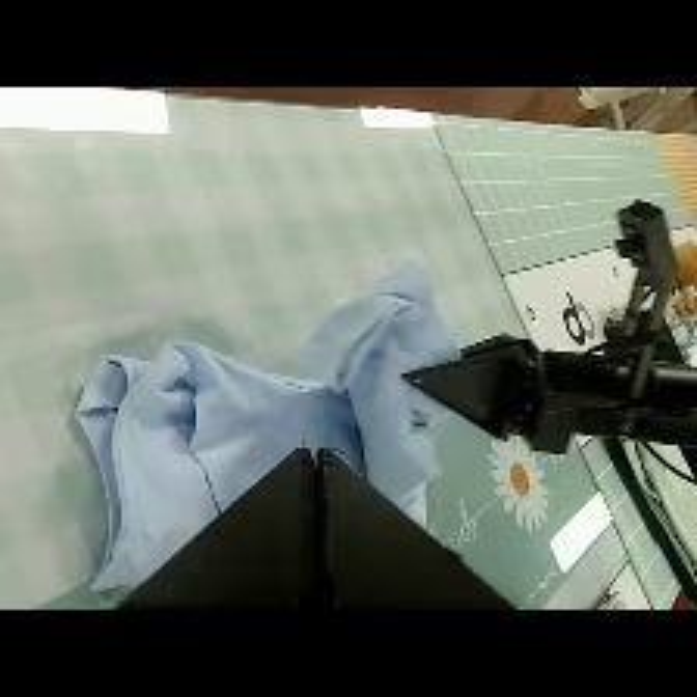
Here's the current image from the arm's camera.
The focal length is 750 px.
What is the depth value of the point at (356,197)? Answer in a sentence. The camera is separated from the point at (356,197) by 33.3 inches.
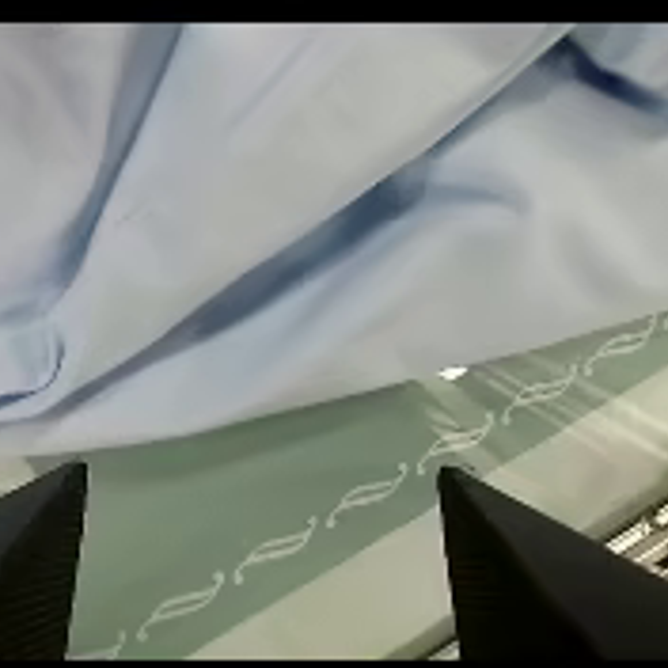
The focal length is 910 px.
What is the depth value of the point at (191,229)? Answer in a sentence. The camera is separated from the point at (191,229) by 9.6 inches.
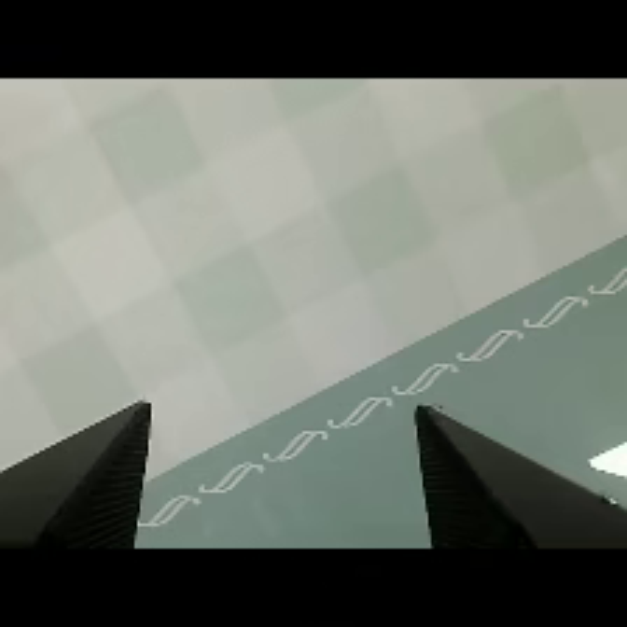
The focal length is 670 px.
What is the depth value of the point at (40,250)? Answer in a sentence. The camera is separated from the point at (40,250) by 11.8 inches.
